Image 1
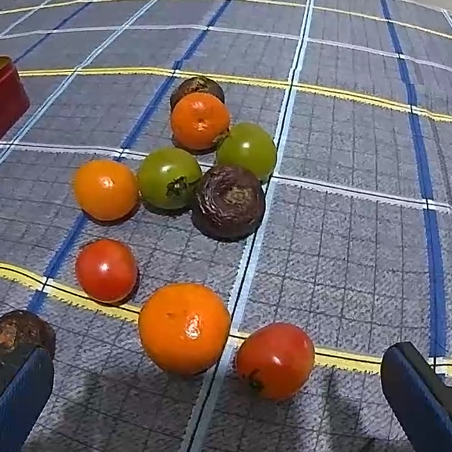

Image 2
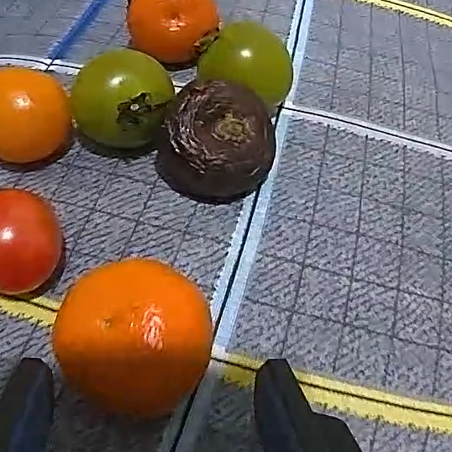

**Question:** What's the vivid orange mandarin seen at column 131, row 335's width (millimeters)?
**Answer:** 38

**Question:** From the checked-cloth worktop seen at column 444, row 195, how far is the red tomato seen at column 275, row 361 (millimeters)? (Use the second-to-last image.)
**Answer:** 170

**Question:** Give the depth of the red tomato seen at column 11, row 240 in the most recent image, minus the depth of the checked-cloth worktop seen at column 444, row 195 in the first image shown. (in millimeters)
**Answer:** -88

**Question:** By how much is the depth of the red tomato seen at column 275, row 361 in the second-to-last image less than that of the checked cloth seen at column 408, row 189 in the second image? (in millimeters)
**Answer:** 25

